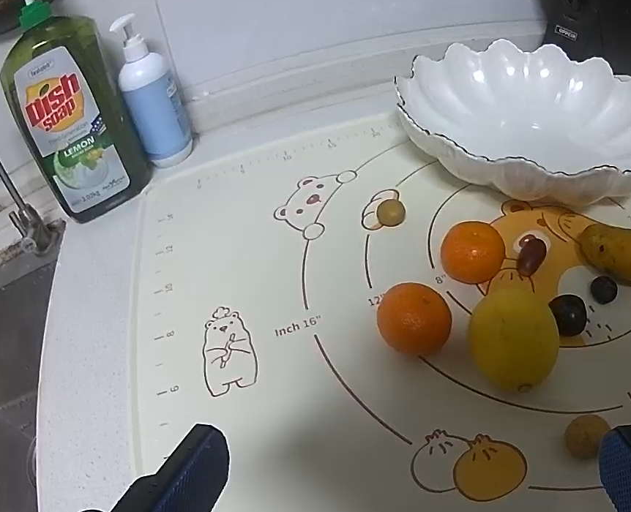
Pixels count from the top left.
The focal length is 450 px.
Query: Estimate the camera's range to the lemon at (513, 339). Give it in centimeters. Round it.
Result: Around 23cm
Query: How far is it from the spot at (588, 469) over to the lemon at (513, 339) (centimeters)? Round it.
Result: Around 9cm
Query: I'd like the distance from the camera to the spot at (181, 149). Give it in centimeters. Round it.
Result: Around 51cm
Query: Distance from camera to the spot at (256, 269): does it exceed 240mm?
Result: Yes
